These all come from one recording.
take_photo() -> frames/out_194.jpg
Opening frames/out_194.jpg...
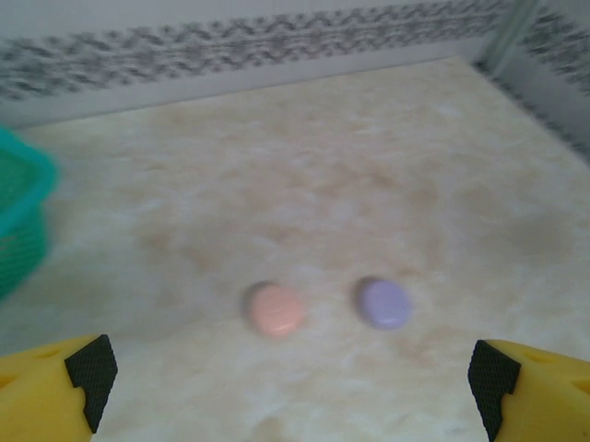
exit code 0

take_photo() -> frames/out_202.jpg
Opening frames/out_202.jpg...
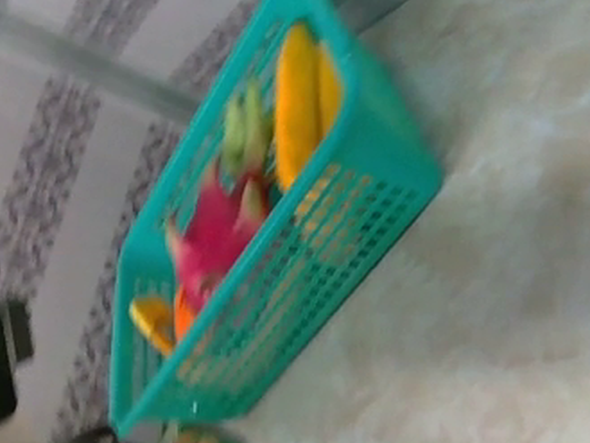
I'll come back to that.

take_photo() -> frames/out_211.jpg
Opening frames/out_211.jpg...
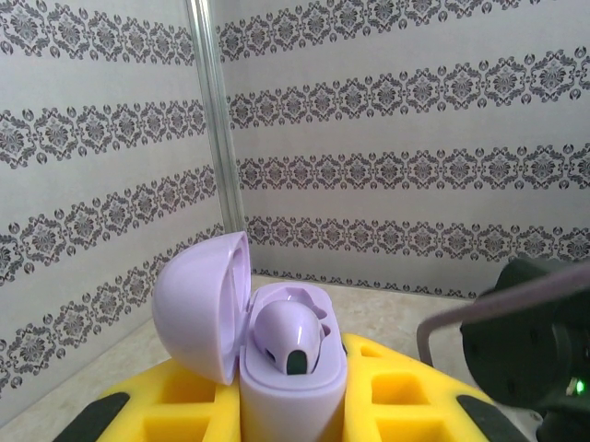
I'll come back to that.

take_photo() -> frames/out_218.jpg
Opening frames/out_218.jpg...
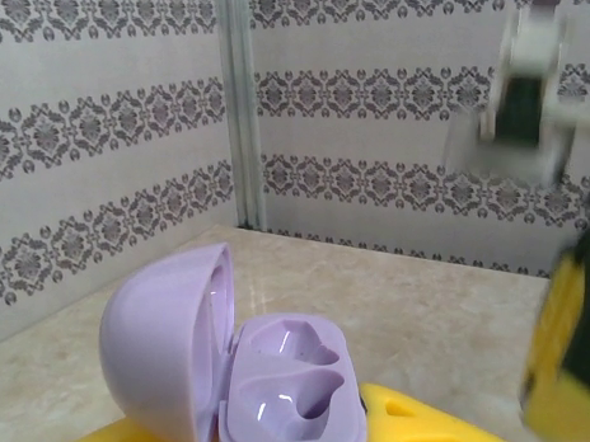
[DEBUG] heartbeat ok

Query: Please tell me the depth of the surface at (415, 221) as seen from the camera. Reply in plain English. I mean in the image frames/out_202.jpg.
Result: Approximately 19.6 in.
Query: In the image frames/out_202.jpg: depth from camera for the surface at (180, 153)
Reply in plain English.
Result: The camera is 26.8 in from the surface at (180, 153).
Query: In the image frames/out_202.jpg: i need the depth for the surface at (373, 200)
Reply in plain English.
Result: Looks like 18.4 in.
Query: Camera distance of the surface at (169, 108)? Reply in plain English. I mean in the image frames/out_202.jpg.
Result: The camera is 33.8 in from the surface at (169, 108).
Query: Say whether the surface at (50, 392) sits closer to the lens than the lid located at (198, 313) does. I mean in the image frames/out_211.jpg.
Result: No.
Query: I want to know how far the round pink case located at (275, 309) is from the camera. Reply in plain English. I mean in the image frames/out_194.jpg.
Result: Maybe 12.8 in.
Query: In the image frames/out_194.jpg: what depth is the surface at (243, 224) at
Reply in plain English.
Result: Approximately 15.7 in.
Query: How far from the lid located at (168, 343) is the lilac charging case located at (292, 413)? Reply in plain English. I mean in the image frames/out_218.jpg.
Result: Around 0.9 in.
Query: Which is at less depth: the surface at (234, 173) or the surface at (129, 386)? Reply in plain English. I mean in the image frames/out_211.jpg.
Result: That's the surface at (129, 386).
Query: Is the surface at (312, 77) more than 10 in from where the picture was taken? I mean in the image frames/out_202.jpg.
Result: Yes.
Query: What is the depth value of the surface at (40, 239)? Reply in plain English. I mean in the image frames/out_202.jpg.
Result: 30.3 in from the camera.
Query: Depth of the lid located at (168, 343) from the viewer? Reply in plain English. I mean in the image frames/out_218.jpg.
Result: Roughly 2.4 in.
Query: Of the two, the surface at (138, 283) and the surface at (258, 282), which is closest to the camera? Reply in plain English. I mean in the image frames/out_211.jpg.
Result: The surface at (138, 283), I think.
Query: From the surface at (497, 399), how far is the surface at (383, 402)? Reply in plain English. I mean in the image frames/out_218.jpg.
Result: About 14.9 in, straight-line.
